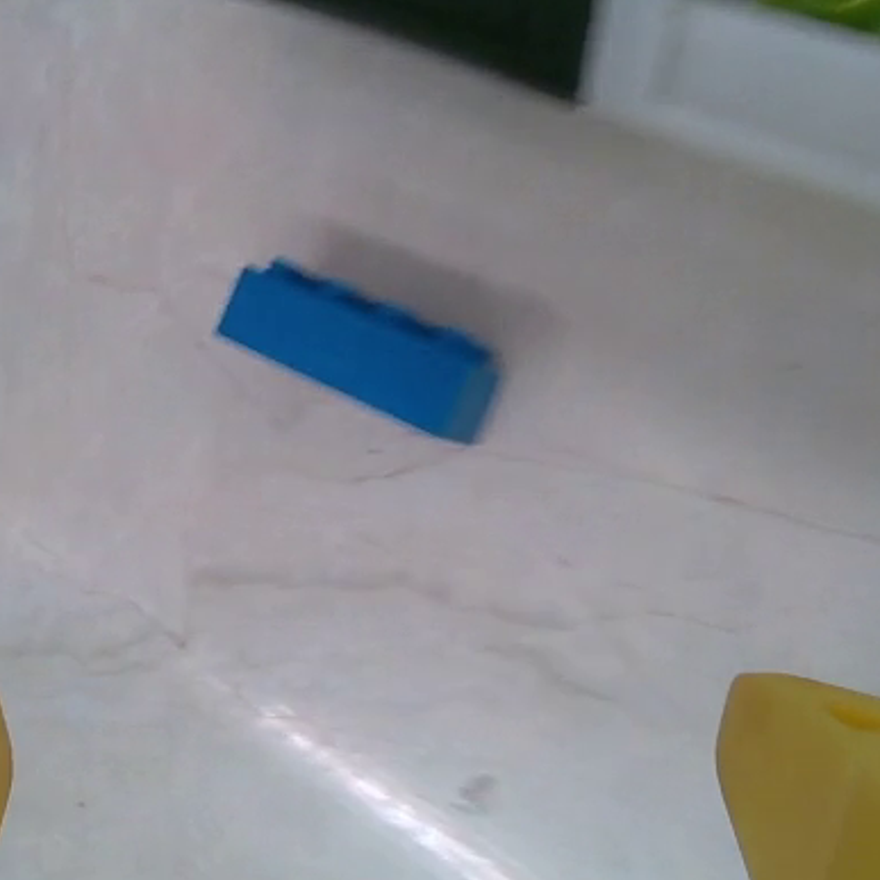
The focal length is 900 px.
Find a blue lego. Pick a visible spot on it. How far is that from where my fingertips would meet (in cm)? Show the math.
Where the fingertips would meet: at (360, 726), depth ≈ 9.3 cm
Blue lego: at (430, 376), depth ≈ 19.6 cm
Forward = object depth − fingertip depth = 19.6 − 9.3 = 10.3 cm
Right of the fingertips ≈ 1.7 cm
Down from the fingertips ≈ -3.8 cm
Straight-line distance = √(forward² + right² + down²) = √(10.3² + 1.7² + (-3.8)²) = 11.1 cm
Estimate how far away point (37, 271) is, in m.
0.288
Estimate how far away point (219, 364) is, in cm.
25.5
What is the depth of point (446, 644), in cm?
21.9
